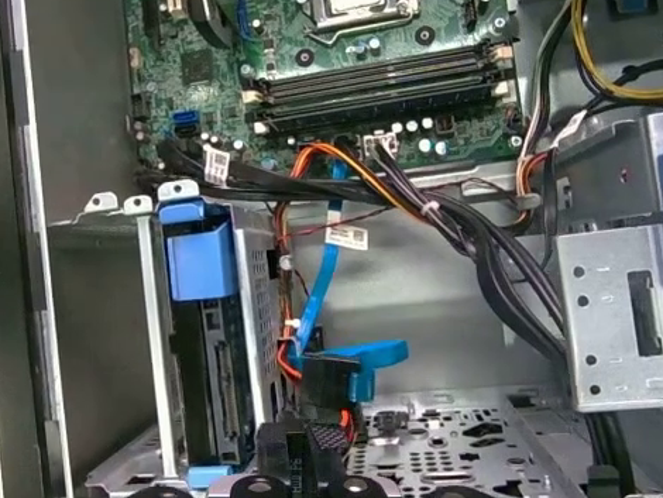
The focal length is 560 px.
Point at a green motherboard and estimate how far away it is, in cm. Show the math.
Position in the image: (298, 16)
Edge pixels: (127, 29), (509, 29)
Span in pixels = 509 − 127 = 382 px
Physical span ≈ 25.1 cm
Distance = focal length × physical span / span in pixels = 560 × 25.1 / 382 = 36.8 cm
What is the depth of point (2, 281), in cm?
22.6
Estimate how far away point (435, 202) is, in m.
0.293
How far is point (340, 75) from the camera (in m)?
0.351
